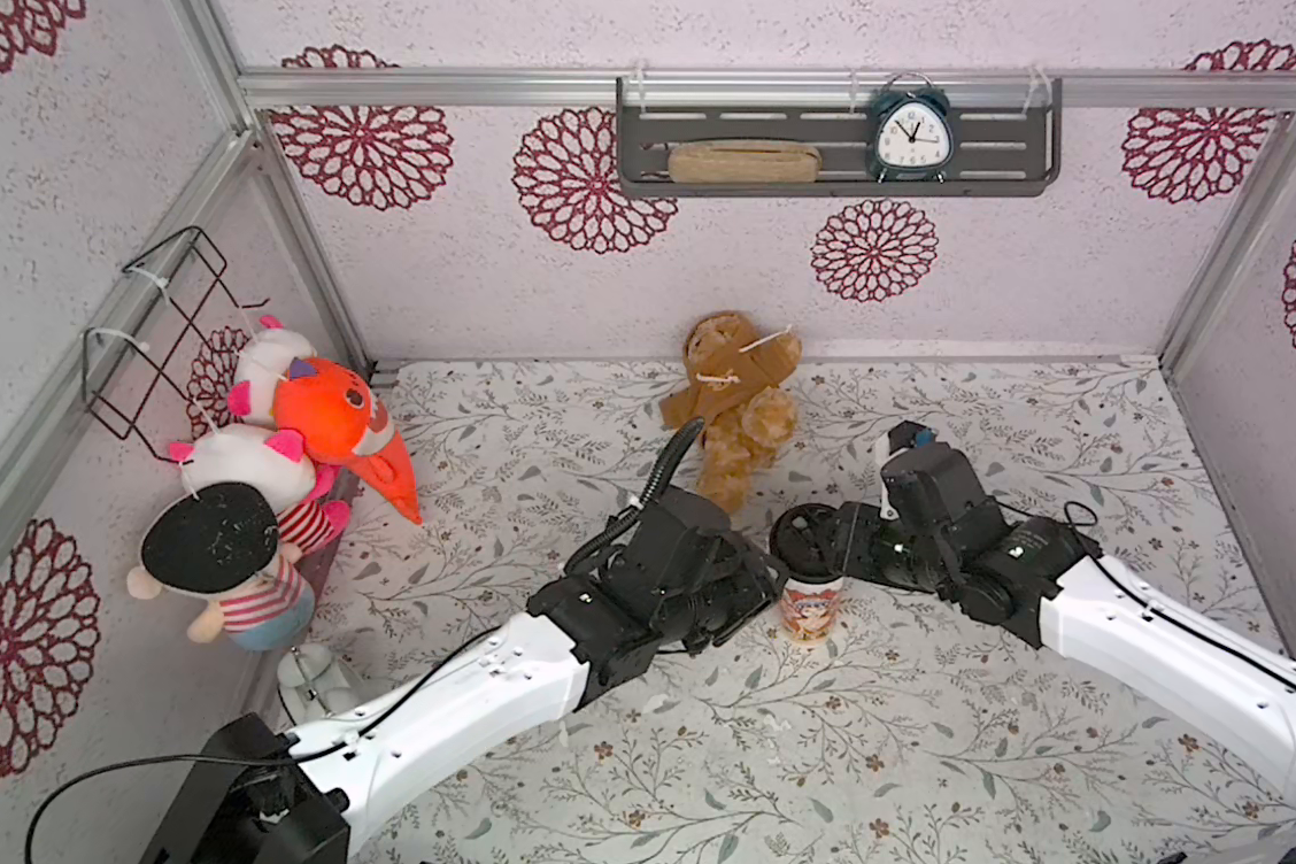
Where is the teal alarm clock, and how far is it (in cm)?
(911, 128), 91.5 cm
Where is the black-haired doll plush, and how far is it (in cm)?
(223, 542), 78.0 cm
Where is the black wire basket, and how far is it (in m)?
(144, 388), 0.766 m
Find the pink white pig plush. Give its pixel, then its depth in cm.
(249, 449), 85.8 cm
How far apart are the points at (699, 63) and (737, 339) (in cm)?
34.1
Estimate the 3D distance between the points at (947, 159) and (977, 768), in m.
0.637
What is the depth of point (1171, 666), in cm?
50.7
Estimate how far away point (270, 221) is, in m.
1.052
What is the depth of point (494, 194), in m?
1.071
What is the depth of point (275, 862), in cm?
41.0
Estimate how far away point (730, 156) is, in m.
0.901
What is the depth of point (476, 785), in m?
0.861
